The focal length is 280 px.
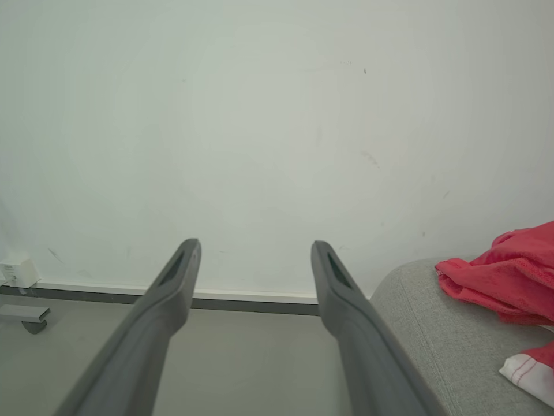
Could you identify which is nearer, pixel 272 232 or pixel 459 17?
pixel 459 17

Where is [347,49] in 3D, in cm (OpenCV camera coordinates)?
(12.4, -28.2, 53.3)

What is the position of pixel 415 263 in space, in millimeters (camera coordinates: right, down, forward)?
(207, 84, 430)

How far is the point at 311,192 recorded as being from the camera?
2.100 feet

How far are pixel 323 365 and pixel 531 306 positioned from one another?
48.4 cm

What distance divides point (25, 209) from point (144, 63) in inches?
22.26

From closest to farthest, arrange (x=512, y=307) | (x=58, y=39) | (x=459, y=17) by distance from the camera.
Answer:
(x=512, y=307)
(x=459, y=17)
(x=58, y=39)

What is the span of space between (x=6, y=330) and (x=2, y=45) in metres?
0.76

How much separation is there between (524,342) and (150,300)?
33.7 centimetres

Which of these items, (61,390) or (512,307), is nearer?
(512,307)

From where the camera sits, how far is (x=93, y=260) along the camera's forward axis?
2.596 feet

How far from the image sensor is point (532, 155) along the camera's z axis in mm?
560

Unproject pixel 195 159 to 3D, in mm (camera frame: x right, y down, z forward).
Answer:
(-185, -109, 641)

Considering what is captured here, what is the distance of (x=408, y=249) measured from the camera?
0.67 metres

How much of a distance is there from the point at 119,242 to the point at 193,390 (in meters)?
0.44

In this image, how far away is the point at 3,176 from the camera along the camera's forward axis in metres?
0.72

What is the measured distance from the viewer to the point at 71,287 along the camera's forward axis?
2.722 feet

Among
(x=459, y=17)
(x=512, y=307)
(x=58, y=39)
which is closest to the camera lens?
(x=512, y=307)

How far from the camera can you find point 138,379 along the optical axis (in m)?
0.06

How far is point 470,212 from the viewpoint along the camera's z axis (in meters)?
0.62

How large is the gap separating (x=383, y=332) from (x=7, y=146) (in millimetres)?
967

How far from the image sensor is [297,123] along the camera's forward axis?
590mm

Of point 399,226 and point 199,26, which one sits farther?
point 399,226
